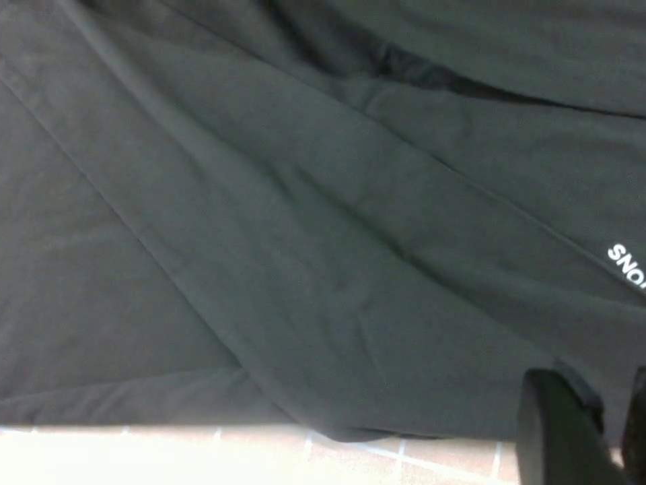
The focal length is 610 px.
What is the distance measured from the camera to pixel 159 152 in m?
0.37

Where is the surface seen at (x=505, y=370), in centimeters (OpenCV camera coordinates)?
(9.4, 6.6, 30.8)

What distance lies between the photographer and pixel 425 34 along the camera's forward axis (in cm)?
36.7

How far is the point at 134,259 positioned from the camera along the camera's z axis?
13.90 inches

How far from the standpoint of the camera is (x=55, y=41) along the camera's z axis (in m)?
0.40

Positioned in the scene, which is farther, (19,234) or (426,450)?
(19,234)

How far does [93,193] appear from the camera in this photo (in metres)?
0.37

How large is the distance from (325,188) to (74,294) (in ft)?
0.50

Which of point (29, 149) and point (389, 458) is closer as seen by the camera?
point (389, 458)

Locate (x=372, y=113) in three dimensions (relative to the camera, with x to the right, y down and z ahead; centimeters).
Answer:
(2.9, -7.6, 35.8)

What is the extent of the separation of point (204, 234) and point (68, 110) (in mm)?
118

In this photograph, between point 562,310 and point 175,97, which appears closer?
point 562,310

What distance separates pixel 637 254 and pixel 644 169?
49mm

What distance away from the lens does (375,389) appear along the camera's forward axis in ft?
1.03

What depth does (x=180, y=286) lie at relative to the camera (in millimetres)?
345

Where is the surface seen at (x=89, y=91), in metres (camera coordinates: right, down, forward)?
(-0.141, -0.092, 0.386)

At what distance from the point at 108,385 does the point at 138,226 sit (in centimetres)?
8.9

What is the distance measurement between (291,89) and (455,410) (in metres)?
0.21

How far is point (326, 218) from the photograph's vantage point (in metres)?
0.34

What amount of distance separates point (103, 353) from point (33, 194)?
0.11m

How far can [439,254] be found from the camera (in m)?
0.33
